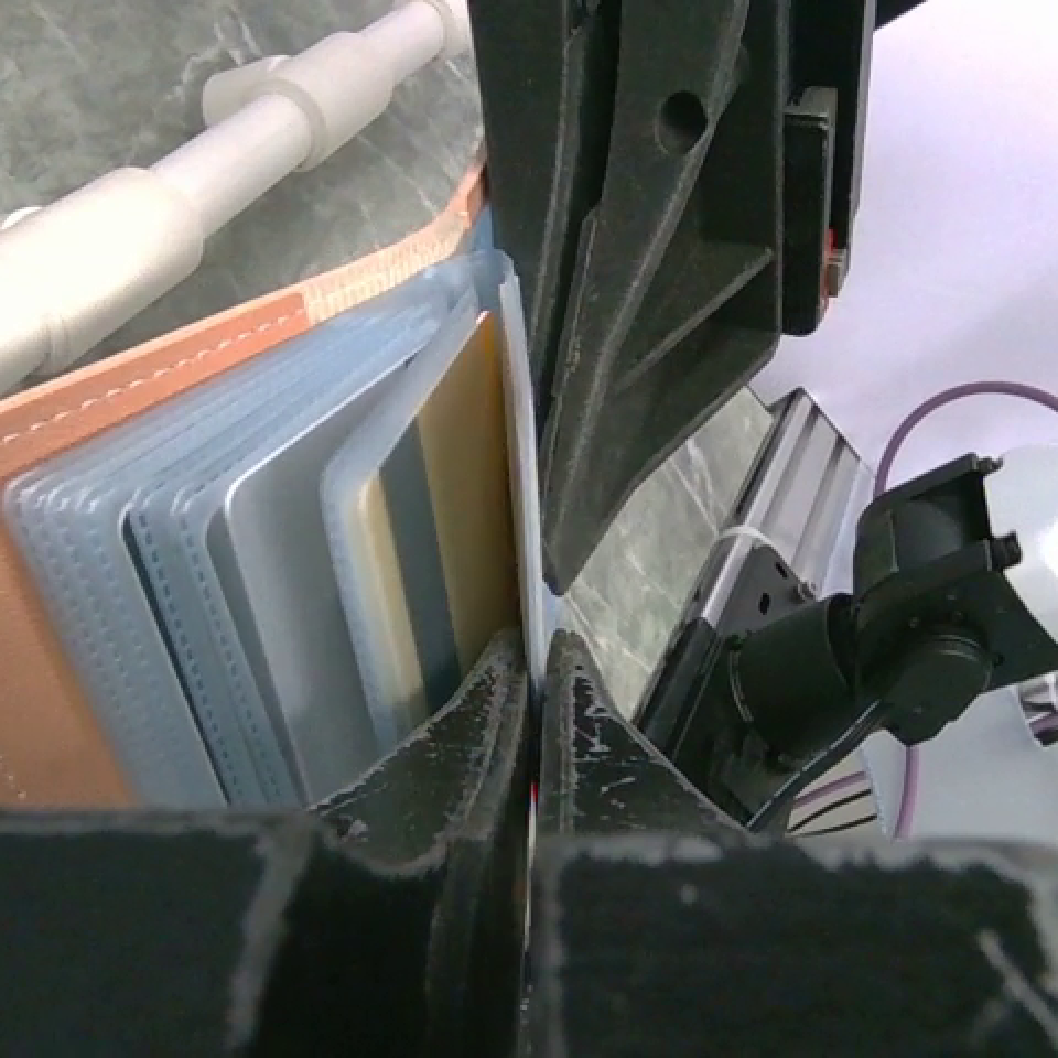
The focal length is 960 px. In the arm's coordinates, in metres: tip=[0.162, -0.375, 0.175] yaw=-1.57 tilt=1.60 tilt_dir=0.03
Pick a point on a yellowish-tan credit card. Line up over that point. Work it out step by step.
Yellowish-tan credit card: at (468, 474)
Going straight down, the gripper lands at: (139, 908)
Offset right in the image ~ -0.023 m (measured in the arm's xy plane; from this camera angle, the point appears right of the landing spot)
Offset up in the image ~ 0.017 m
Image right, in the arm's axes = (cos(yaw), sin(yaw)) = (cos(-1.57), sin(-1.57)) = (0.001, -1.000)
Image up, in the arm's axes = (-sin(yaw), cos(yaw)) = (1.000, 0.001)
Move = offset right * image right + offset up * image up = -0.023 * (0.001, -1.000) + 0.017 * (1.000, 0.001) = (0.017, 0.023) m
Goal = tip + move = (0.162, -0.375) + (0.017, 0.023) = (0.179, -0.352) m
Length of the move = sqrt(0.017**2 + 0.023**2) = 0.029 m
Lined up before moving (within 0.02 m)? 0.029 >= 0.02, so no
